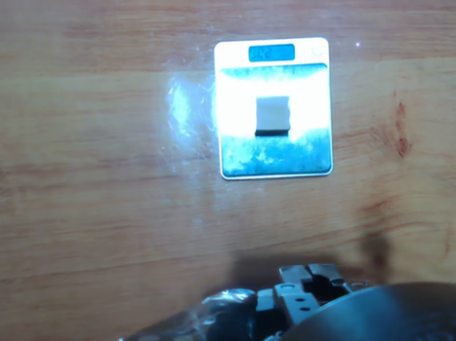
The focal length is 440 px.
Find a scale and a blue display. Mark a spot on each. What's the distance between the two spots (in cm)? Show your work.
Scale: at (244, 155), depth ≈ 40.9 cm
Blue display: at (270, 52), depth ≈ 41.1 cm
Difference in the image plane ≈ 9.9 cm
Depth difference = 41.1 − 40.9 = 0.2 cm
Straight-line distance = √(difference in the image plane² + depth difference²) = √(9.9² + 0.2²) = 9.9 cm
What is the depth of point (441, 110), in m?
0.42
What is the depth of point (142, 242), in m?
0.42
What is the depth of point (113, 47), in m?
0.42
